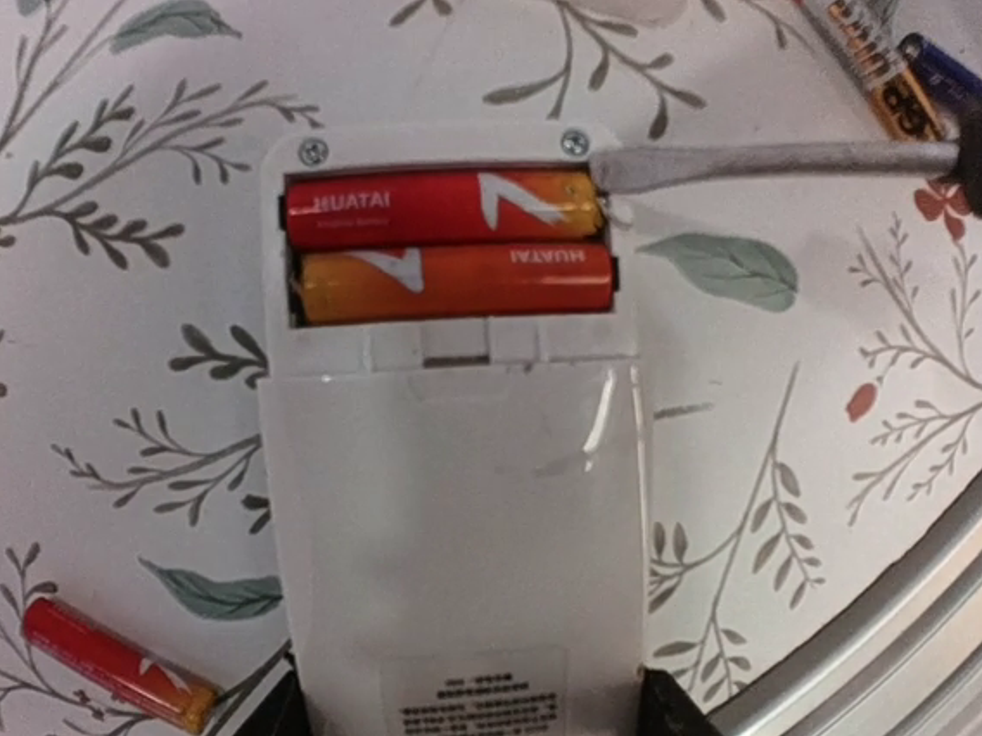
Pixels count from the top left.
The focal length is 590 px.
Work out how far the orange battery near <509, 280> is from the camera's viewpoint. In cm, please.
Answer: 7.8 cm
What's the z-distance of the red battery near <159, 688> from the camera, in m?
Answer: 0.093 m
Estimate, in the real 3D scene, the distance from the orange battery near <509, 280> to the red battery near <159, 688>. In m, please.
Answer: 0.097 m
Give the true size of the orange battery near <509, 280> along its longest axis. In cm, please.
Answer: 4.3 cm
